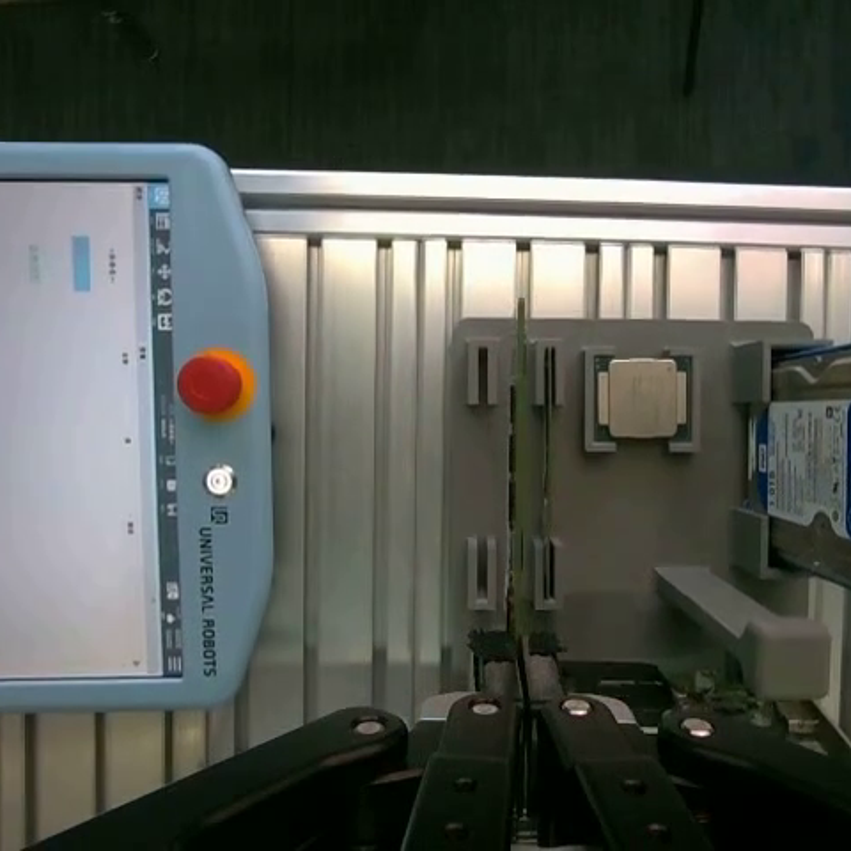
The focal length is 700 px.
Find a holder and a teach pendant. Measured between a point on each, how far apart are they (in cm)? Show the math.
Holder: pixel (632, 515), depth ≈ 39.8 cm
Teach pendant: pixel (82, 428), depth ≈ 36.4 cm
Difference across the image ≈ 29.9 cm
Depth difference = 39.8 − 36.4 = 3.4 cm
Straight-line distance = √(difference across the image² + depth difference²) = √(29.9² + 3.4²) = 30.1 cm
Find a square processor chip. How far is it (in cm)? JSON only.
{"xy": [646, 394], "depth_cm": 38.4}
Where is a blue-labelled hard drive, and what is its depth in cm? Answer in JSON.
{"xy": [823, 470], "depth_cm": 31.2}
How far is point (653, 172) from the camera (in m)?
1.274
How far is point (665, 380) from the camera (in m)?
0.384
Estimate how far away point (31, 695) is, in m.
0.364
